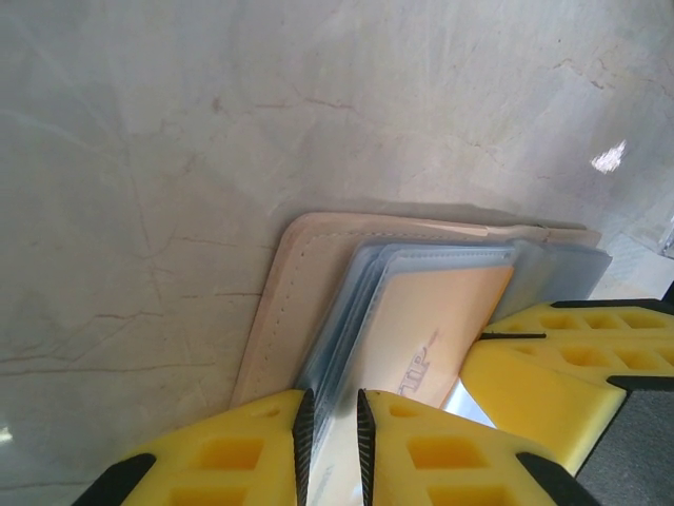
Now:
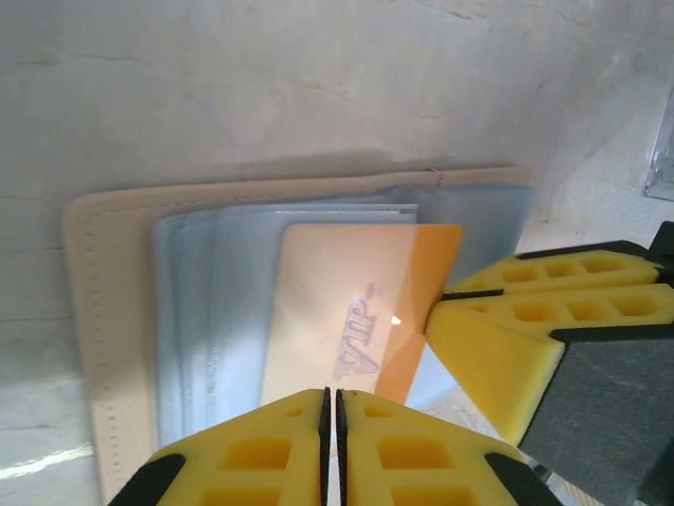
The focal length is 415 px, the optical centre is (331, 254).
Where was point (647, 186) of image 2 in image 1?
[666, 246]
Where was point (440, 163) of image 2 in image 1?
[537, 221]
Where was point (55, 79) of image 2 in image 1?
[282, 121]
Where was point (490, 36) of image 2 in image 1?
[610, 106]
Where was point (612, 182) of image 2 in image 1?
[644, 242]
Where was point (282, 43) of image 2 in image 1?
[466, 101]
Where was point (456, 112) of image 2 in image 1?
[564, 174]
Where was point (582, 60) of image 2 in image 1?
[663, 132]
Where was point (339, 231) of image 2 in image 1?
[459, 285]
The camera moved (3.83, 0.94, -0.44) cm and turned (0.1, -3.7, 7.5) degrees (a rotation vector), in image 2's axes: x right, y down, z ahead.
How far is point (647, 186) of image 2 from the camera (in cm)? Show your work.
Match in image 1: (666, 246)
Lens distortion: small
Corrected for the turn = (666, 246) rotated by (-0.1, 3.7, -7.5) degrees = (708, 198)
Parallax in x = 708 - 647 = 61 px
Pixels from centre = 708 - 331 = 377 px
Depth = (focal length * move right - pixels from centre * move ahead) / parallax = (415 * 3.83 - 377 * (-0.44)) / 61 = (1589.45 - (-165.88)) / 61 = 1755.33 / 61 = 28.8 cm
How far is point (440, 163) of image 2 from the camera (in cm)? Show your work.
Match in image 1: (537, 221)
Lens distortion: small
Corrected for the turn = (537, 221) rotated by (-0.1, 3.7, -7.5) degrees = (565, 191)
Parallax in x = 565 - 440 = 125 px
Pixels from centre = 565 - 331 = 234 px
Depth = (focal length * move right - pixels from centre * move ahead) / parallax = (415 * 3.83 - 234 * (-0.44)) / 125 = (1589.45 - (-102.96)) / 125 = 1692.41 / 125 = 13.5 cm
